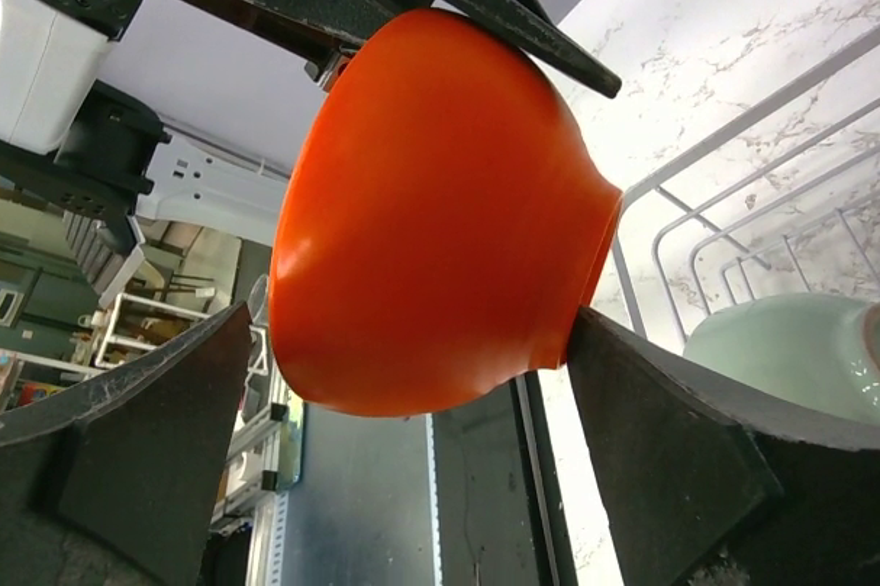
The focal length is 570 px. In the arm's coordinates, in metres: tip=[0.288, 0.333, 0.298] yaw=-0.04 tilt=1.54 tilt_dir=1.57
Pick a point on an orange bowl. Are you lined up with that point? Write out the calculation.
Orange bowl: at (450, 215)
Going straight down, the gripper lands at: (854, 485)
Gap right in the picture ≈ 0.041 m (as if seen from straight overhead; perspective puts the point's pixel left of the landing spot)
Gap up in the picture ≈ -0.002 m
Picture right, in the arm's axes = (cos(yaw), sin(yaw)) = (cos(-0.04), sin(-0.04)) = (0.999, -0.040)
Picture up, in the arm's axes = (-sin(yaw), cos(yaw)) = (0.040, 0.999)
Move = gap right × picture right + gap up × picture up = 0.041 × (0.999, -0.040) + (-0.002) × (0.040, 0.999) = (0.041, -0.004) m
Target = tip + move = (0.288, 0.333) + (0.041, -0.004) = (0.329, 0.329) m
Length of the move = √(0.041² + (-0.004)²) = 0.041 m
Lined up (within 0.02 m)? 0.041 ≥ 0.02, so no
